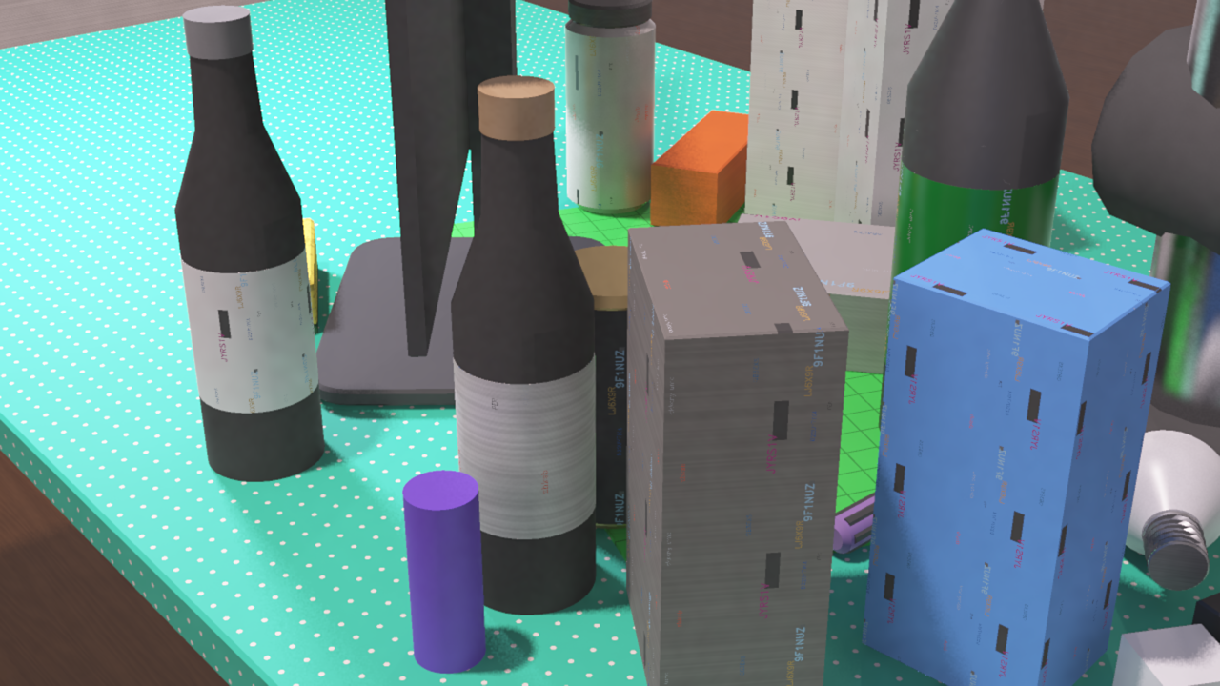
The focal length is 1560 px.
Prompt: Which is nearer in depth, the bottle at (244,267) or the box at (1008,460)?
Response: The box

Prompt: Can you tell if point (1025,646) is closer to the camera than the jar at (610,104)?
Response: Yes

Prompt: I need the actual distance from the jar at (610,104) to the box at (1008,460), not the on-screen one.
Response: 54.5 cm

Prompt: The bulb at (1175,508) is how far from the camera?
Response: 68.5 cm

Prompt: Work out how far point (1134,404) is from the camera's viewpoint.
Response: 59.7 cm

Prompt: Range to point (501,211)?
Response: 61.9 cm

